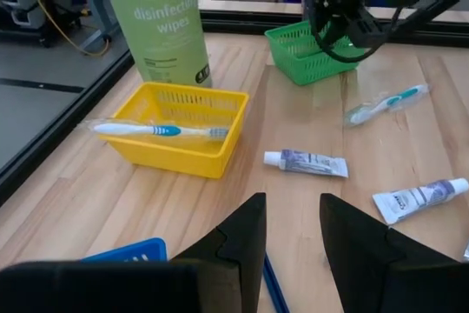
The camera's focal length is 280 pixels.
How far apart are the jaw tips and the green canister, in centimeters? Use a full sentence. The straight-line distance between the gripper tips and the green canister is 34.1 cm.
what correction lines the end effector up with the blue tray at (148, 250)? horizontal and vertical
Use centimeters. Use a full sentence. To line the gripper up with the blue tray, it should move 10.9 cm left and 9.2 cm down.
Side offset from my fingertips to the toothbrush at (364, 112), in centimeters? Use a full sentence. With respect to the gripper tips, the lateral displacement of the toothbrush at (364, 112) is 12.8 cm right.
